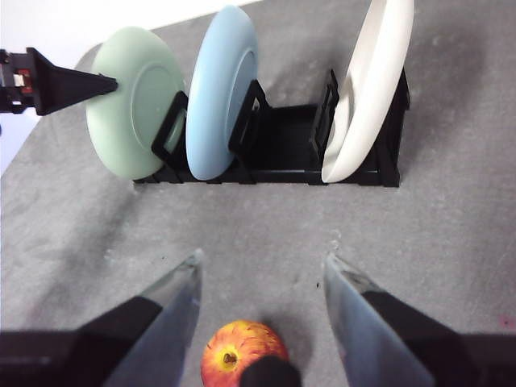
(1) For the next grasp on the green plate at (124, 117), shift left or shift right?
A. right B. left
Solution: B
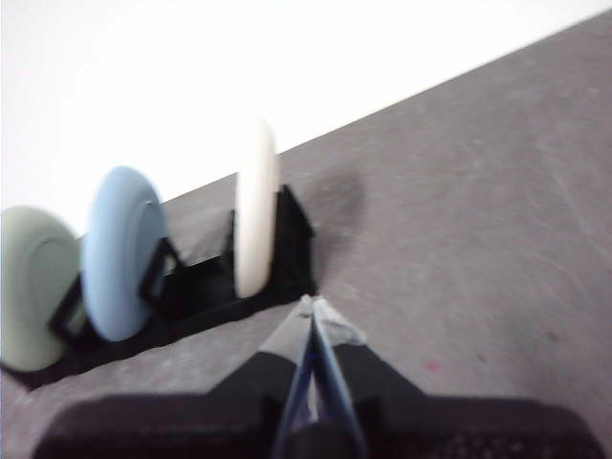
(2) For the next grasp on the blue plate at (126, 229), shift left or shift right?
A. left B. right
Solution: A
